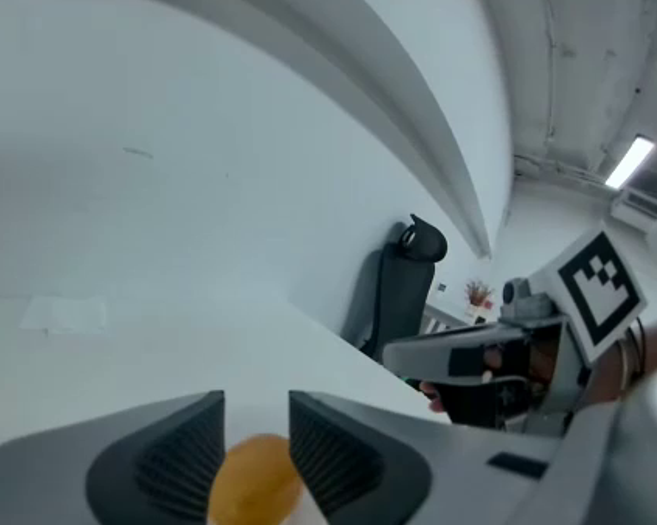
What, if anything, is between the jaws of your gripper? A rounded, smooth orange-yellow object is between the jaws.
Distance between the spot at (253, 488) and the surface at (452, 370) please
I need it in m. around 0.163 m
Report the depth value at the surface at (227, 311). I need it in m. around 0.465 m
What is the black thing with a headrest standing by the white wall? An office chair
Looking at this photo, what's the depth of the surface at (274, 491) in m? around 0.126 m
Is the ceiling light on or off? The ceiling light is on.
